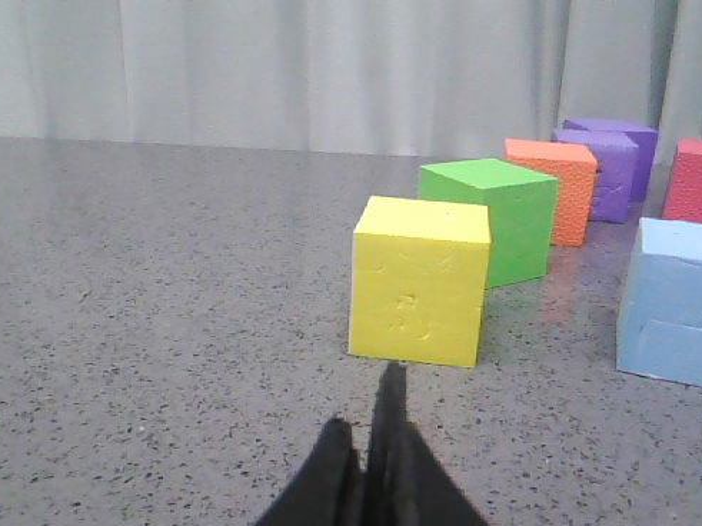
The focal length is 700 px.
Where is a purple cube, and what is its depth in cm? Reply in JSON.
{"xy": [641, 135], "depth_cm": 59.0}
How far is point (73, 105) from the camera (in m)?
0.72
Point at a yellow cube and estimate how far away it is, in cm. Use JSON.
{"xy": [422, 250], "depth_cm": 30.6}
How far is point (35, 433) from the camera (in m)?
0.26
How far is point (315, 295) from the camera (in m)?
0.39
